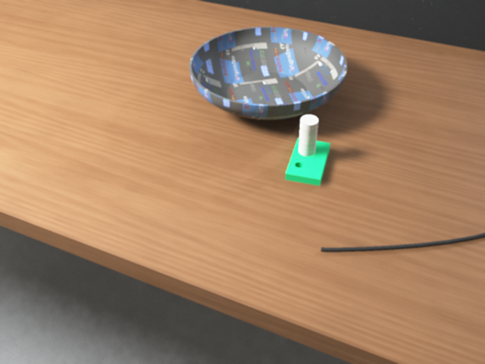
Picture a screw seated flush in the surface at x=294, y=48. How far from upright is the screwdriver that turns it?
Approx. 48 deg.
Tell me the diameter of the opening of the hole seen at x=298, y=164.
Approx. 1 centimeter.
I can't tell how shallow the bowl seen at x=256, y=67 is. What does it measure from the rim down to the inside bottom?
Approx. 5 centimeters.
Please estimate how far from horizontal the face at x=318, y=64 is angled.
Approx. 41 deg.
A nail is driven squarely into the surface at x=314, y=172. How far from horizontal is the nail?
Approx. 90 deg.
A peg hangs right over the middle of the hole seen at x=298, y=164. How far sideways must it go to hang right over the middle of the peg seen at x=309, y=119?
Approx. 3 centimeters.
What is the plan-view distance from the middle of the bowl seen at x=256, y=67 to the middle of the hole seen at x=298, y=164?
Approx. 15 centimeters.
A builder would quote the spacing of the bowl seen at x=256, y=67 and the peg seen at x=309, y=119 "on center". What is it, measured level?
Approx. 13 centimeters.
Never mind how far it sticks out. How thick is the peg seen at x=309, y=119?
Approx. 2 centimeters.
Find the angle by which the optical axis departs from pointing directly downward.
Approx. 48 deg.
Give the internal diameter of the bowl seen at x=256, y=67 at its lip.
Approx. 19 centimeters.
